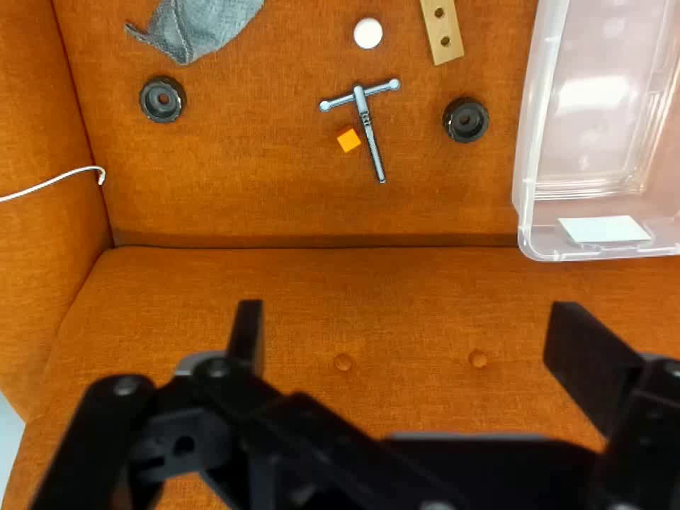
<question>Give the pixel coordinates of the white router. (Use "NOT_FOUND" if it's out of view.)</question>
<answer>NOT_FOUND</answer>
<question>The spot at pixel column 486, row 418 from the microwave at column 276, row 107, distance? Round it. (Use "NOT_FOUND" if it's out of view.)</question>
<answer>NOT_FOUND</answer>
<question>the spot at pixel column 648, row 131 further than 100 cm from cam</question>
<answer>no</answer>
<question>Find the distance between the grey cloth and the camera. Round it. (Use "NOT_FOUND" if it's out of view.)</question>
<answer>68 cm</answer>
<question>What's the as-the-crow-flies distance from the spot at pixel column 405, row 281 to the spot at pixel column 103, row 156? Round it.</question>
<answer>49 cm</answer>
